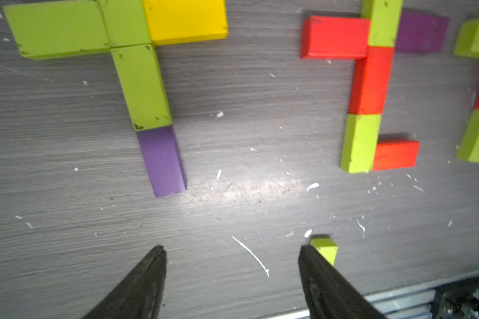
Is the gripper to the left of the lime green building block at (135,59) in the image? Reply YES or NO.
NO
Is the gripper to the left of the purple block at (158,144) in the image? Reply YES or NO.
NO
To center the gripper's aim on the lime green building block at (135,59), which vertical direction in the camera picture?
Up
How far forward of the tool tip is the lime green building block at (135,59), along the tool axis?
9.8 centimeters
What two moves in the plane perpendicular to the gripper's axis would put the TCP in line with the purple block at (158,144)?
Left: 6.3 centimeters and up: 2.3 centimeters
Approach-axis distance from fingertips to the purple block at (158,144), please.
8.5 centimeters
